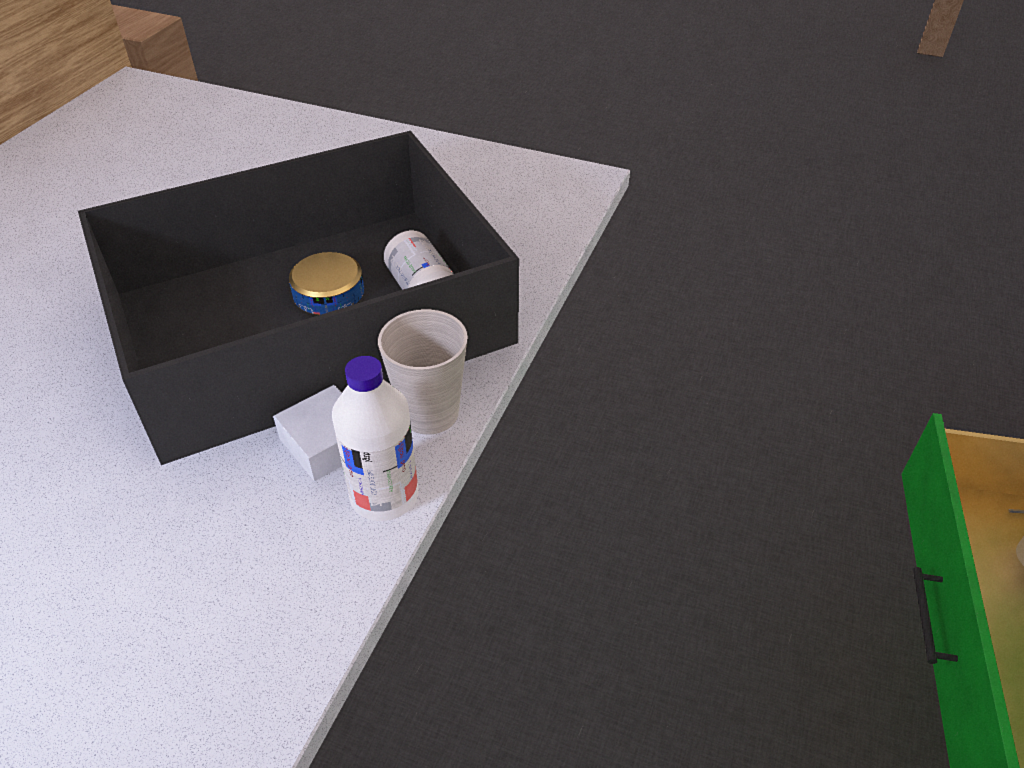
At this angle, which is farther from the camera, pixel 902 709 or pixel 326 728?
pixel 902 709

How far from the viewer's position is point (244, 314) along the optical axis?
100.9 centimetres

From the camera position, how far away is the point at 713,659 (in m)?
1.455

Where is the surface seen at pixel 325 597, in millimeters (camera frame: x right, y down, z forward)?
(-163, 186, 747)

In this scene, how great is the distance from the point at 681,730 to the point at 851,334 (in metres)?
1.093

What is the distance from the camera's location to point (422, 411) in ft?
2.785

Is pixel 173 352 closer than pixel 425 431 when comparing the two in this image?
No

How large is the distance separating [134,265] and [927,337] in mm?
1761

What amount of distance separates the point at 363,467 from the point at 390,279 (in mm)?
369

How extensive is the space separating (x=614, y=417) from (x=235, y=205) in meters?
1.030

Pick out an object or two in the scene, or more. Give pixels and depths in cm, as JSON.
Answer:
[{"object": "cup", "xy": [426, 349], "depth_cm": 88.3}, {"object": "can", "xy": [326, 282], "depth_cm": 99.6}]

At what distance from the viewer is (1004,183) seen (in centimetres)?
251.1

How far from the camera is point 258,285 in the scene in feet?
3.436

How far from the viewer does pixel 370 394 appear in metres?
0.713

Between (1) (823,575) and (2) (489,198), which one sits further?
(1) (823,575)

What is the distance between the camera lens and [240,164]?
125.1 cm

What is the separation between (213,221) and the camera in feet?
3.382

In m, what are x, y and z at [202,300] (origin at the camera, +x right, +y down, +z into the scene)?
(-0.372, -0.100, 1.027)
